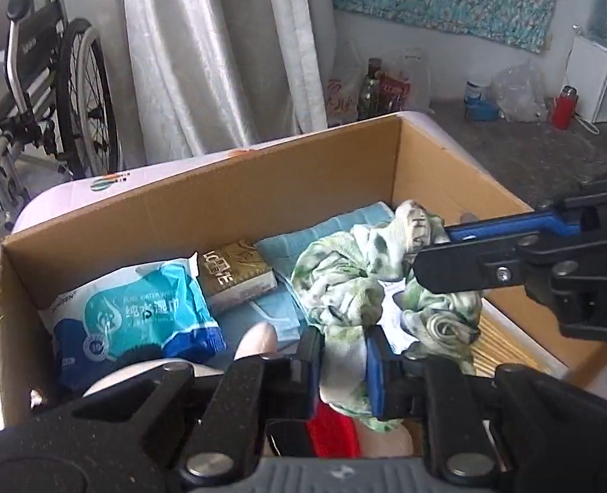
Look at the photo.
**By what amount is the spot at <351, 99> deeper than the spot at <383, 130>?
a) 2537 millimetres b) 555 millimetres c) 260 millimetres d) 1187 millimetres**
d) 1187 millimetres

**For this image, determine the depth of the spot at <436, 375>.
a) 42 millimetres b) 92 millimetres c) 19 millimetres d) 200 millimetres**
b) 92 millimetres

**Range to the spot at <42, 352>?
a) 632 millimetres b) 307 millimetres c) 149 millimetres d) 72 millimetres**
b) 307 millimetres

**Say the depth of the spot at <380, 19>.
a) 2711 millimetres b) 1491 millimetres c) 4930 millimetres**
b) 1491 millimetres

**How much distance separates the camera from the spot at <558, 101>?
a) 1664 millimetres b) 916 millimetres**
a) 1664 millimetres

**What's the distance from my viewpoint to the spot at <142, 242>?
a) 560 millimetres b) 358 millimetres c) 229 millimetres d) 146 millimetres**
b) 358 millimetres

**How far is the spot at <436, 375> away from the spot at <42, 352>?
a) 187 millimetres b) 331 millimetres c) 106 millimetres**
b) 331 millimetres

